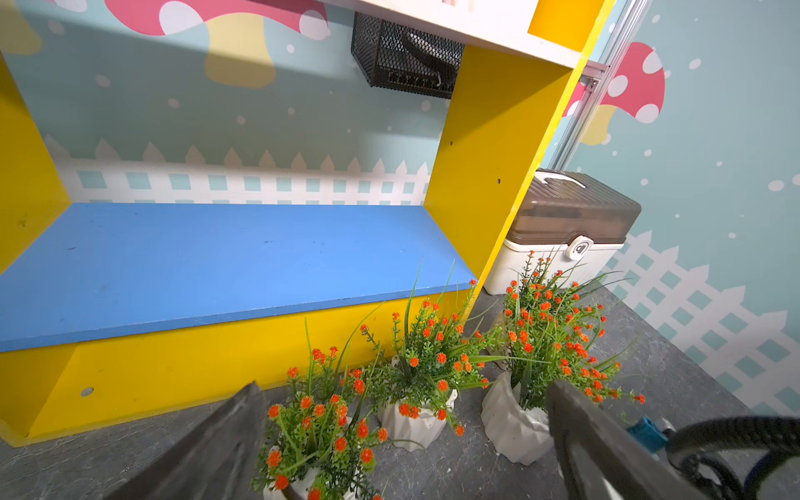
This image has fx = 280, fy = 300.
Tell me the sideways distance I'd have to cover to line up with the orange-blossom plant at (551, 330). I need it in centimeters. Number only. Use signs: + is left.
-15.9

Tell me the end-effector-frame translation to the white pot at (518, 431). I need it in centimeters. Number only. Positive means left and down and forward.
(-13.5, +24.9, +13.8)

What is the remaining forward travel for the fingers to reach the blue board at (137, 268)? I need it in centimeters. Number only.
18.4

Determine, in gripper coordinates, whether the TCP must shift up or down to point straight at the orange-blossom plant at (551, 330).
down

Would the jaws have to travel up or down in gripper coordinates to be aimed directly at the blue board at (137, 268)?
down

